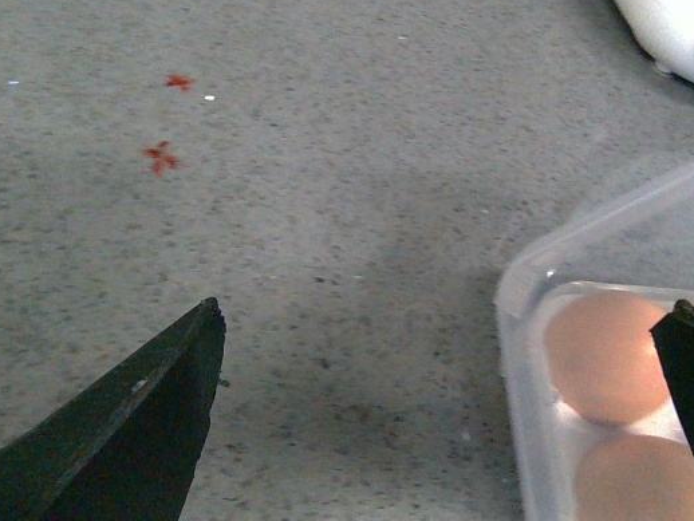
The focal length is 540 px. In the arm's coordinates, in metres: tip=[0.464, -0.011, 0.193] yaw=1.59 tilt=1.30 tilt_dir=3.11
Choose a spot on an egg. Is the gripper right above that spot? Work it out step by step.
Egg: at (600, 350)
Going straight down, the gripper lands at: (366, 485)
Error right in the image ≈ 0.060 m
Error up in the image ≈ 0.023 m
Image right, in the arm's axes = (cos(yaw), sin(yaw)) = (cos(1.59), sin(1.59)) = (-0.019, 1.000)
Image up, in the arm's axes = (-sin(yaw), cos(yaw)) = (-1.000, -0.019)
Move = error right · image right + error up · image up = 0.060 · (-0.019, 1.000) + 0.023 · (-1.000, -0.019) = (-0.024, 0.060) m
New position = tip + move = (0.464, -0.011) + (-0.024, 0.060) = (0.440, 0.049) m
Length of the move = √((-0.024)² + 0.060²) = 0.065 m
Lined up (within 0.02 m)? 0.065 ≥ 0.02, so no
